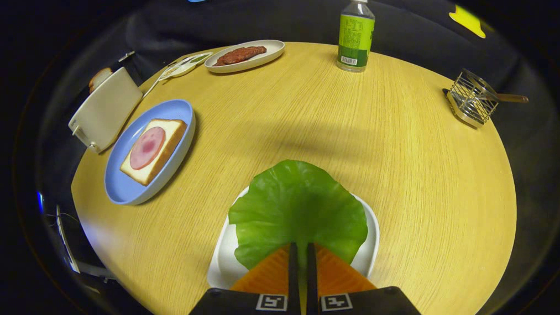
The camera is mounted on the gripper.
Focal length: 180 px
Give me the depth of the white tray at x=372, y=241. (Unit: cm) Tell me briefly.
Depth: 13.0 centimeters.
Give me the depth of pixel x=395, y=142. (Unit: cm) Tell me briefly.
Depth: 20.5 centimeters.
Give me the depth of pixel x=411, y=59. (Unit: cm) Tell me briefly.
Depth: 39.8 centimeters.
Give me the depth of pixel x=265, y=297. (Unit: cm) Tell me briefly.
Depth: 5.8 centimeters.
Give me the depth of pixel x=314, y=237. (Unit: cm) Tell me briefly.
Depth: 13.5 centimeters.
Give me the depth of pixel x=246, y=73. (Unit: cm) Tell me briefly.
Depth: 35.6 centimeters.
